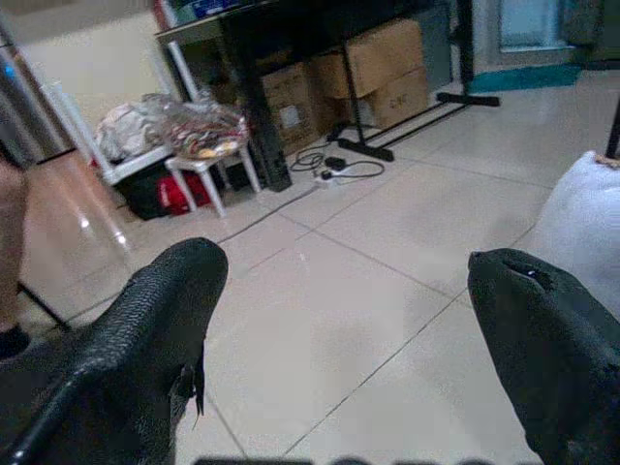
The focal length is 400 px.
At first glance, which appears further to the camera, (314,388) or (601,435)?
(314,388)

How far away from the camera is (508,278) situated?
8.2 cm

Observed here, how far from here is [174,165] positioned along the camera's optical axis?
155.9cm

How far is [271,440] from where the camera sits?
777 millimetres

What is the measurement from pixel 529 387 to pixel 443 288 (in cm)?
94.6

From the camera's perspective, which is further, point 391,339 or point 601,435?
point 391,339

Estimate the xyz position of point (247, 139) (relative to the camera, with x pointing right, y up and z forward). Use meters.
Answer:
(-0.266, 0.350, 1.501)

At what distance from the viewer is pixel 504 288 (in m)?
0.083

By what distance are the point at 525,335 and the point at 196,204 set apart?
5.633ft

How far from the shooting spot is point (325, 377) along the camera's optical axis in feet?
2.813

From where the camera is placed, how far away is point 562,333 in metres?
0.067

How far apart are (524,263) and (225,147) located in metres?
1.460

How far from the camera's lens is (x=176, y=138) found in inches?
56.80

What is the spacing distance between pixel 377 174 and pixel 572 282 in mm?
1503

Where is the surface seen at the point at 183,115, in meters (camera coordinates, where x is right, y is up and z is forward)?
(-0.479, 0.416, 1.407)

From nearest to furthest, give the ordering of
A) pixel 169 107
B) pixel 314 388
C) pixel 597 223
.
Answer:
1. pixel 597 223
2. pixel 314 388
3. pixel 169 107

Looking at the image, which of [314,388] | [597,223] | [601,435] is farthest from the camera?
[314,388]

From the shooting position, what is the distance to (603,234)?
52.3 cm

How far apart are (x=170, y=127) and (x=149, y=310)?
153.5cm

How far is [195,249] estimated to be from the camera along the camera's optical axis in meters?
0.093

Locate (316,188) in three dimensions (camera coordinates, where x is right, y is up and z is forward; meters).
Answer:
(-0.005, 0.175, 1.588)

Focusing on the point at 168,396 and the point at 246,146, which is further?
the point at 246,146

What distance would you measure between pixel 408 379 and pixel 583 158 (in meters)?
0.515
